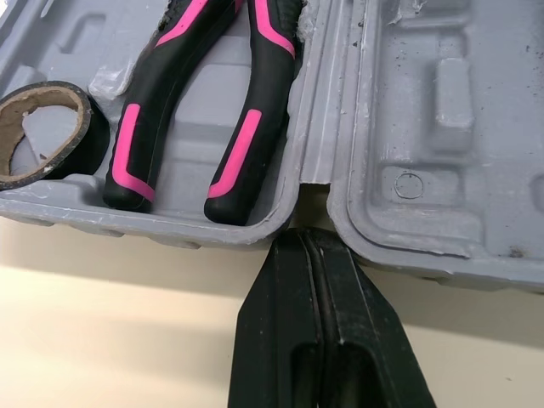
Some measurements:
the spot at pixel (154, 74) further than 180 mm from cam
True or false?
False
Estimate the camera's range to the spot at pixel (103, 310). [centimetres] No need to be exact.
10
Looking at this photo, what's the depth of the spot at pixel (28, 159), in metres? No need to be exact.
0.11
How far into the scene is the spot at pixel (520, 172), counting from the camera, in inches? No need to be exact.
3
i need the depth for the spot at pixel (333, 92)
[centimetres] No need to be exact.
9
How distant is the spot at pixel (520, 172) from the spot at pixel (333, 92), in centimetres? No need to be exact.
5
